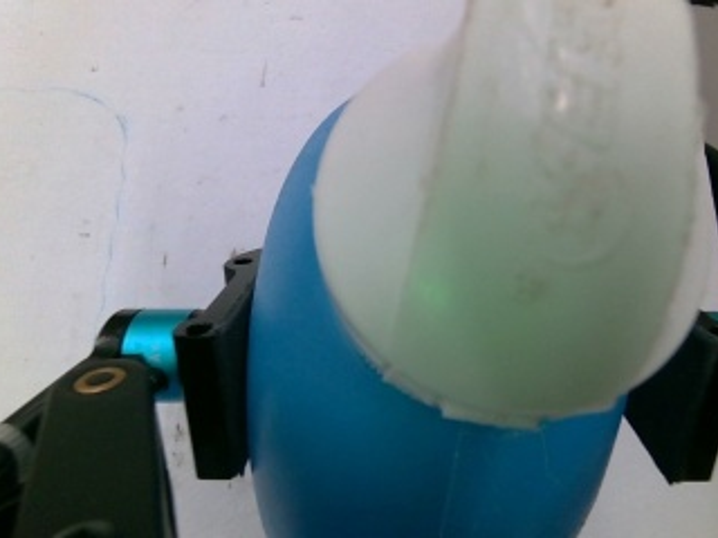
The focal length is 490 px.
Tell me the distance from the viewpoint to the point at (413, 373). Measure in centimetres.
7

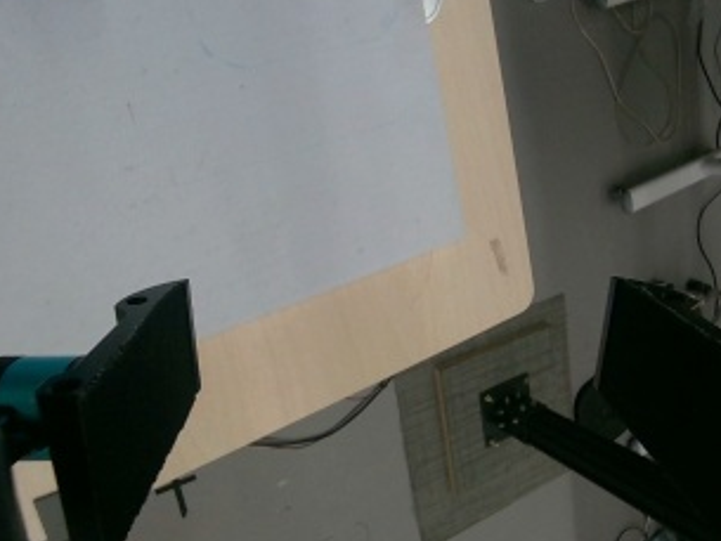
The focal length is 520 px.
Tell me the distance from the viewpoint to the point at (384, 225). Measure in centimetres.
47

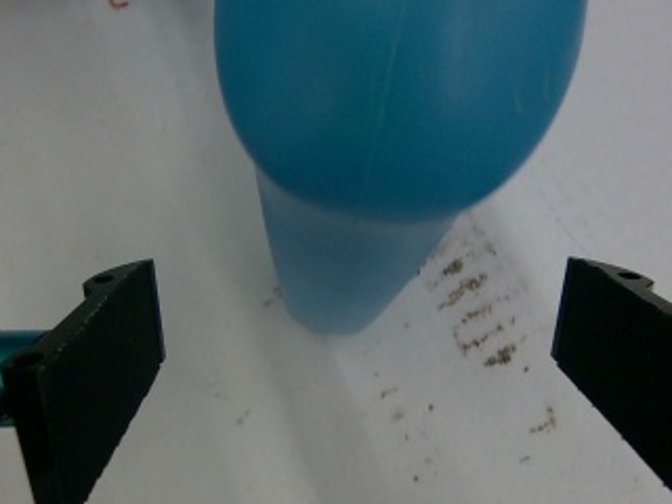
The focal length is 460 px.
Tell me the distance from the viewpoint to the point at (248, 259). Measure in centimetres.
22

